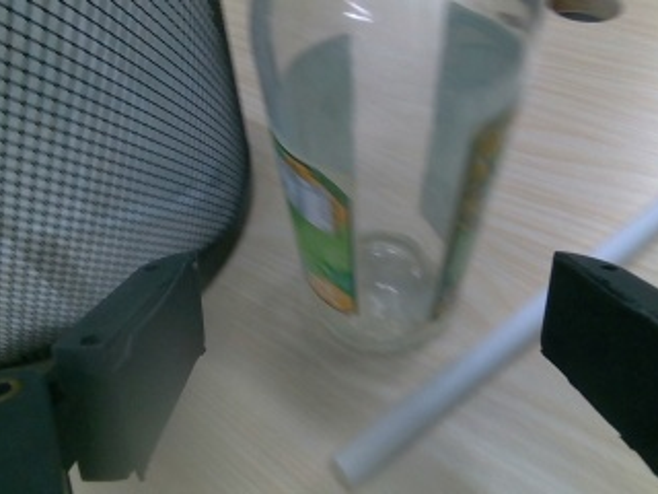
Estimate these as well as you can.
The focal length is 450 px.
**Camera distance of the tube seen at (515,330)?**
Around 0.185 meters.

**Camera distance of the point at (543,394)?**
Around 0.169 meters.

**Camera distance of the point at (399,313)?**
Around 0.194 meters.

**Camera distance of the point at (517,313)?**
Around 0.188 meters.

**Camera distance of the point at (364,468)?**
Around 0.161 meters.

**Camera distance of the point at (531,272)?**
Around 0.200 meters.

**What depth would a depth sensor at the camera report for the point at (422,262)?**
Depth: 0.208 meters.

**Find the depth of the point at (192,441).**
Estimated at 0.173 meters.

